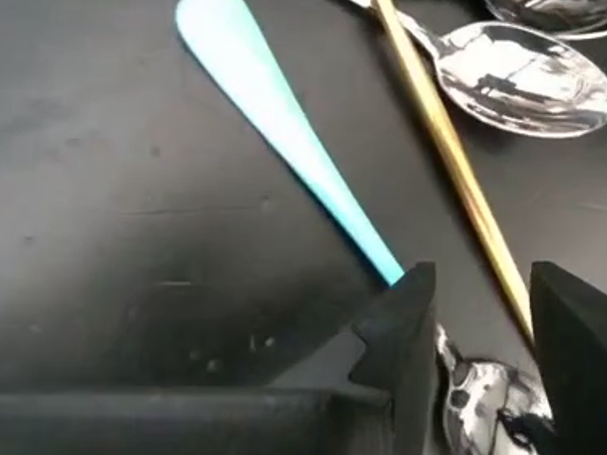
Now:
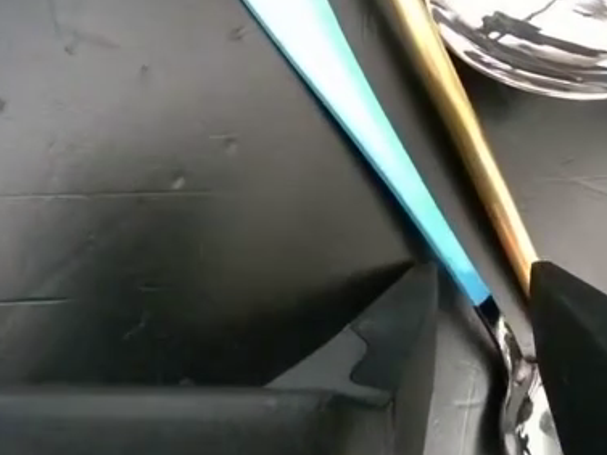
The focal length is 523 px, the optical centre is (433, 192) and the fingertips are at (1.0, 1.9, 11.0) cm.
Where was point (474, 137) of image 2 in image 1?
[462, 167]
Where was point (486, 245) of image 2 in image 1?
[475, 255]
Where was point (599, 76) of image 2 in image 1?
[565, 118]
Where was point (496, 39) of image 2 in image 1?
[486, 94]
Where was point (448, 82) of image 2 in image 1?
[442, 126]
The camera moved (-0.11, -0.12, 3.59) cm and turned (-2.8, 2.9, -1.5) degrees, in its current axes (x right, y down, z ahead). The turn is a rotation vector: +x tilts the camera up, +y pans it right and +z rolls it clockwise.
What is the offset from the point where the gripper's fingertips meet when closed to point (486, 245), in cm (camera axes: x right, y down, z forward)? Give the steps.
In image 1: (475, 255)
Lens distortion: too large to triangulate
Depth: about 11.5 cm
Right of the camera = (x - centre x) * depth / focal length = (486 - 433) * 11.5 / 523 = 1.2 cm
Down from the camera = (y - centre y) * depth / focal length = (245 - 192) * 11.5 / 523 = 1.2 cm
From the fingertips = (right, down, depth) - fingertips = (1.2, 1.2, 11.5) - (1.0, 1.9, 11.0) = (0.2, -0.7, 0.5) cm
Between the fingers? maybe
